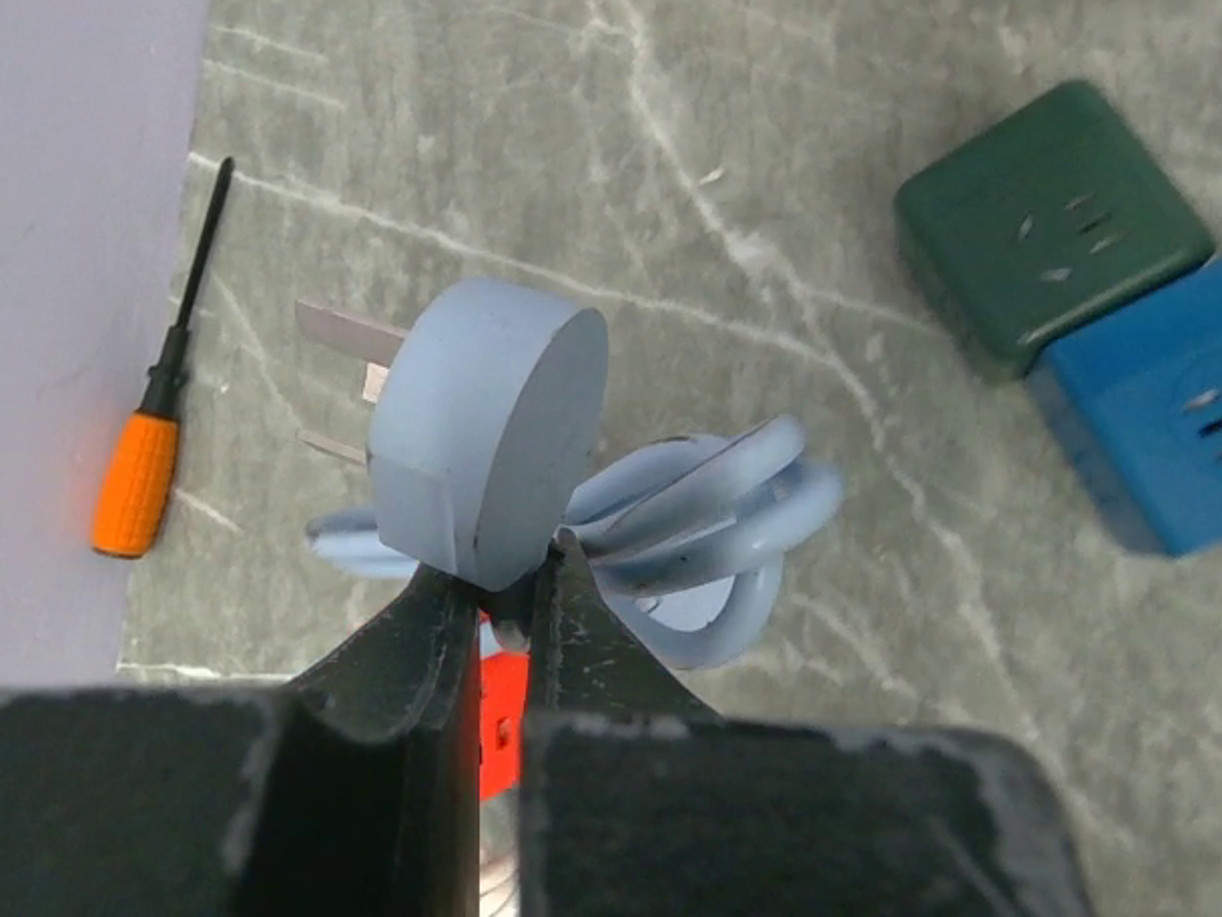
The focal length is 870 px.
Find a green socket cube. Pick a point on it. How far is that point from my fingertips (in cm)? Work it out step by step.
Where the fingertips would meet: at (522, 542), depth ~ 14.9 cm
Green socket cube: at (1046, 223), depth ~ 21.9 cm
Forward = object depth - fingertip depth = 21.9 - 14.9 = 7.0 cm
Right of the fingertips ~ 13.1 cm
Down from the fingertips ~ -7.3 cm
Straight-line distance = sqrt(forward**2 + right**2 + down**2) = sqrt(7.0**2 + 13.1**2 + (-7.3)**2) = 16.5 cm
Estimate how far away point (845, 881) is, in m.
0.03
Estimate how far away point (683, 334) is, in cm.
31.2
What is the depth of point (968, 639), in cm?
26.9
